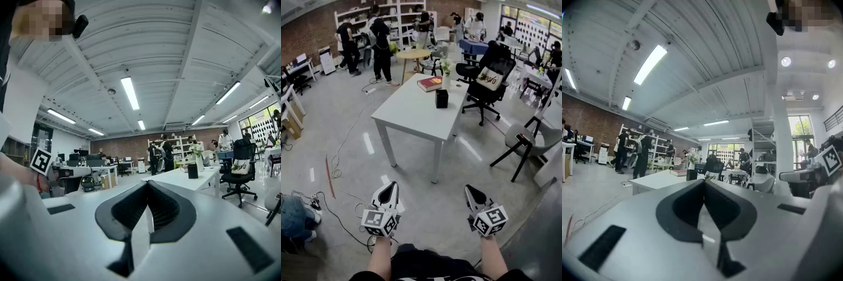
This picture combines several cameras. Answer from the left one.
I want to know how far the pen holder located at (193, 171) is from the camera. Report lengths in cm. 63.1 cm
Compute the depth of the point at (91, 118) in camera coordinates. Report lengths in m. 3.603 m
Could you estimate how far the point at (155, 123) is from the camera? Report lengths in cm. 479.6 cm
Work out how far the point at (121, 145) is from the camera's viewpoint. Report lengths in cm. 532.3 cm
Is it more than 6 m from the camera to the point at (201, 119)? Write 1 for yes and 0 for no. 0
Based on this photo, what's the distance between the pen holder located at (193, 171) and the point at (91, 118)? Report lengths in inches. 168.6 in
